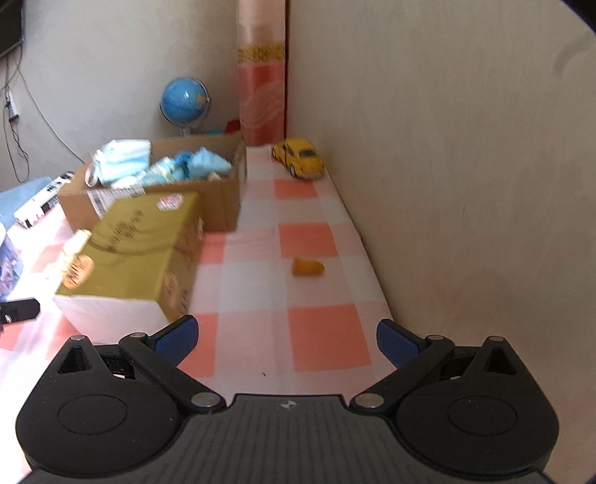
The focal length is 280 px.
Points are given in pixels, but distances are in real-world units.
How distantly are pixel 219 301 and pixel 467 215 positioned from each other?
7.58 inches

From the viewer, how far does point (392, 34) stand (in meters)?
0.164

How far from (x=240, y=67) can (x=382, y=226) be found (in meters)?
0.741

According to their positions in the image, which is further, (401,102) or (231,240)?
(231,240)

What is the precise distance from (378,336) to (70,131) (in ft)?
5.300

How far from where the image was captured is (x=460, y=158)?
0.424 feet

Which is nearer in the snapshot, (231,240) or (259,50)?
(231,240)

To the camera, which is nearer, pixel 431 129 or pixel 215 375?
pixel 431 129

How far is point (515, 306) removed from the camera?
96 millimetres

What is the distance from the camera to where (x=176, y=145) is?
1.134 ft

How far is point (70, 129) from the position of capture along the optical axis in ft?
3.233

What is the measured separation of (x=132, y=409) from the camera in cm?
4.8

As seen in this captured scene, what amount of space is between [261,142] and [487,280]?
0.856m

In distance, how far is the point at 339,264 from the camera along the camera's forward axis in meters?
0.259

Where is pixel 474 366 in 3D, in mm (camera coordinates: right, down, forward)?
(55, 33, 65)

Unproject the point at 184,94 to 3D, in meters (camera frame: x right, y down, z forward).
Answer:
(-0.407, -0.624, 0.888)

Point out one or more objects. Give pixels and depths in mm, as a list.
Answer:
- yellow toy car (300, 161): 378 mm

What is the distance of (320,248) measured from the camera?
0.900 feet
